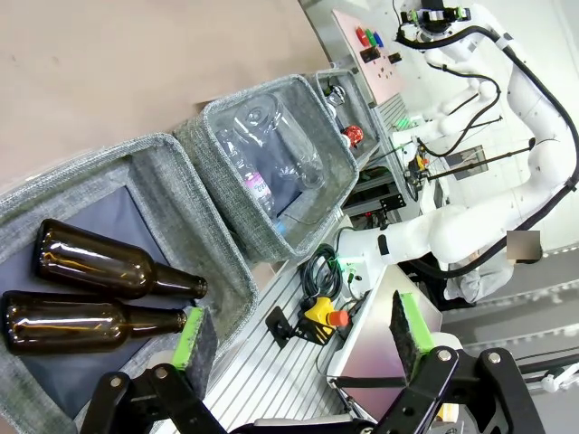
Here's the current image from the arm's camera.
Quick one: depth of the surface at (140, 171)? About 0.345 meters from the camera.
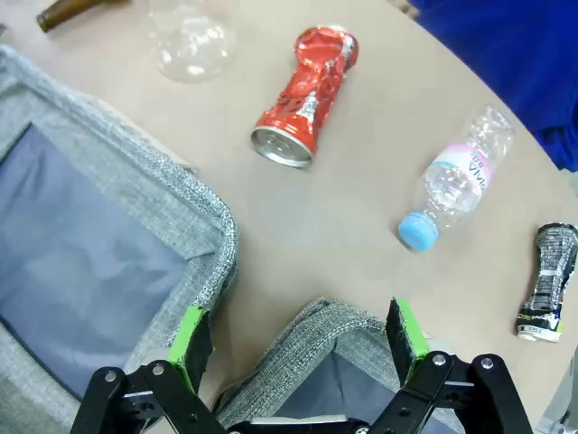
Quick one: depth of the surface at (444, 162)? About 0.257 meters from the camera.
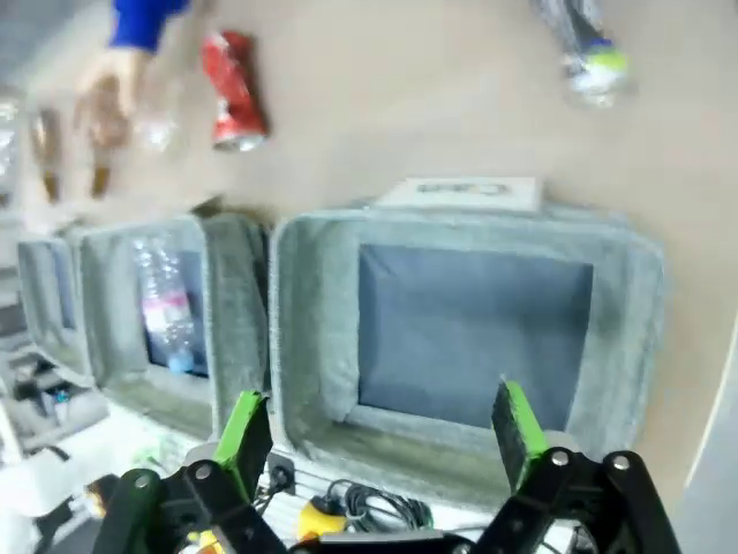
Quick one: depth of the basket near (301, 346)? About 0.371 meters from the camera.
